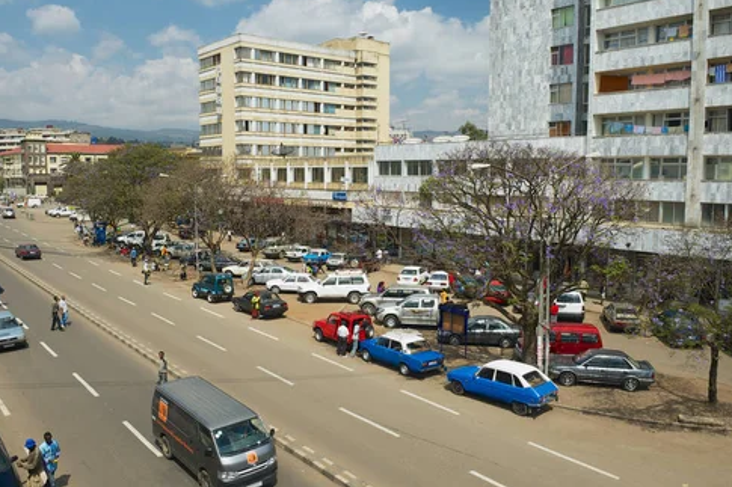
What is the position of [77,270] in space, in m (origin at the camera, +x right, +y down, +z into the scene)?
(-21.25, 2.00, 44.94)

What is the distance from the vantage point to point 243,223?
143ft

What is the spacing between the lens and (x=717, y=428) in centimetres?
1772

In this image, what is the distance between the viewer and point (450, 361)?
24.4 m

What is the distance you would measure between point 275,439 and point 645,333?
15.6 m

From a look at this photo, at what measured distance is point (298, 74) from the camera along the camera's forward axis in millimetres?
73355

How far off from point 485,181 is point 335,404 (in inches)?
441

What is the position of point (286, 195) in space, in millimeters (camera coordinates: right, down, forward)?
(-7024, -4242, 53484)

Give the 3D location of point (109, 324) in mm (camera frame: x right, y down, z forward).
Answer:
(-11837, 3754, 28182)

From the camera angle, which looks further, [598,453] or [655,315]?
[655,315]

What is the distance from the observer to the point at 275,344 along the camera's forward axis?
2627 centimetres

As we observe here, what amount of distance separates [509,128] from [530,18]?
778 centimetres

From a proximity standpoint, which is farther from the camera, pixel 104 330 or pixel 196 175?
pixel 196 175

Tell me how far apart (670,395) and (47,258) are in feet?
155

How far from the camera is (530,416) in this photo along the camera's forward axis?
18.6 m

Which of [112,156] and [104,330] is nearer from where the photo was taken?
[104,330]

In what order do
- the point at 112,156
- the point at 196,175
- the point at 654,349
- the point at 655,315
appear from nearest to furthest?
the point at 655,315 → the point at 654,349 → the point at 196,175 → the point at 112,156

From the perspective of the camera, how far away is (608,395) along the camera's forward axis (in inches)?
814

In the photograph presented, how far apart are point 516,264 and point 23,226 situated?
2822 inches

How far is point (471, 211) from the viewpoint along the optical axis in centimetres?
2321

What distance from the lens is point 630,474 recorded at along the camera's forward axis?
14.6 m

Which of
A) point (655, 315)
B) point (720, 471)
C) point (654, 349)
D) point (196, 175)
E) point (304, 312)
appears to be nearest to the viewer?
point (720, 471)

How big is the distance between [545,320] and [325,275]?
23.3 metres
